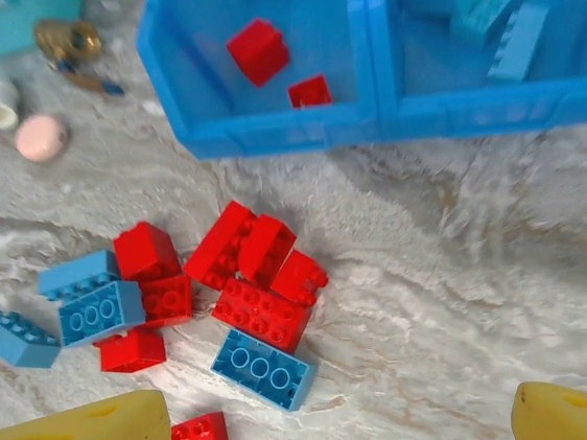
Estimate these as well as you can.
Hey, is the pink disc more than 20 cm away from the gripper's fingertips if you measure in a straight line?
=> Yes.
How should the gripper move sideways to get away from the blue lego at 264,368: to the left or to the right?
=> Right.
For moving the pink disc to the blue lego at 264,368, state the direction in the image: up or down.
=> Down.
